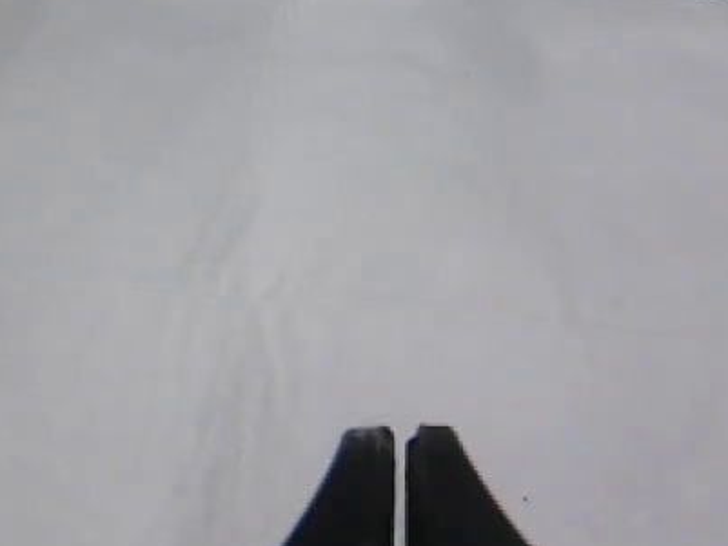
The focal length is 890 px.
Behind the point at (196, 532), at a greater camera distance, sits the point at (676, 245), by 9.2 cm.
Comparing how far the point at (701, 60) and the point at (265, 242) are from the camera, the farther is the point at (701, 60).
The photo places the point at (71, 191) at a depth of 32.4 cm.
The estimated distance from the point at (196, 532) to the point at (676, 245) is 20.2 cm.
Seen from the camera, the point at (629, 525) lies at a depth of 25.3 cm.
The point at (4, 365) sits 27.2 cm from the camera.
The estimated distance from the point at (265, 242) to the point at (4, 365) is 9.3 cm.
